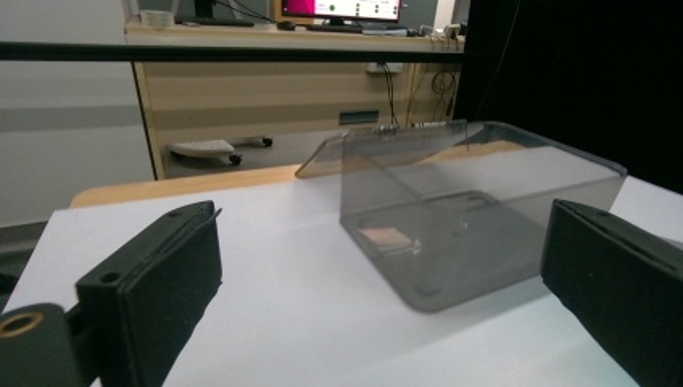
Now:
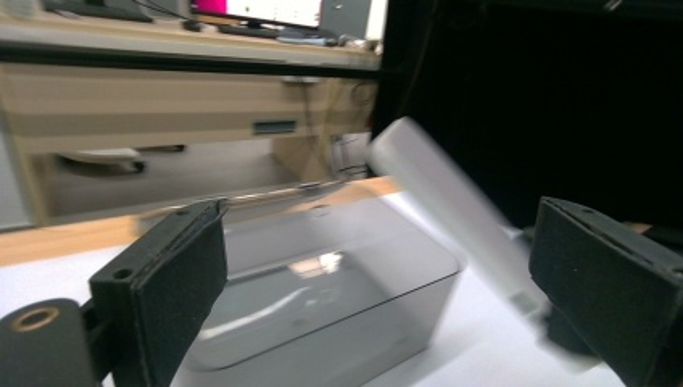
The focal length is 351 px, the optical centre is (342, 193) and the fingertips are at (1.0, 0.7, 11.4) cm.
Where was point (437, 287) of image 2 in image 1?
[602, 188]
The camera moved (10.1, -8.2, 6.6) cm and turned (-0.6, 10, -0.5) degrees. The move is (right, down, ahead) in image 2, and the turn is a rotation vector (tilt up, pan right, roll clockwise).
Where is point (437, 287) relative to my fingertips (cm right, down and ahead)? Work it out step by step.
Same point in image 1: (602, 188)
Lens distortion: small
Corrected for the turn = (602, 188) rotated by (0.6, -10, 0.5) degrees = (517, 187)
Shift in y = 187 − 287 = -100 px
Pixels from centre = 187 − 193 = -6 px
Depth = (focal length × move down − pixels from centre × move ahead) / shift = (351 × (-8.2) − (-6) × 6.6) / (-100) = (-2878.2 − (-39.6)) / (-100) = -2838.6 / (-100) = 28.4 cm
Right of the camera = (x − centre x) × depth / focal length = (437 − 342) × 28.4 / 351 = 7.7 cm
Down from the camera = (y − centre y) × depth / focal length = (287 − 193) × 28.4 / 351 = 7.6 cm
From the fingertips = (right, down, depth) − fingertips = (7.7, 7.6, 28.4) − (1.0, 0.7, 11.4) = (6.7, 6.9, 17.0) cm
Between the fingers? no
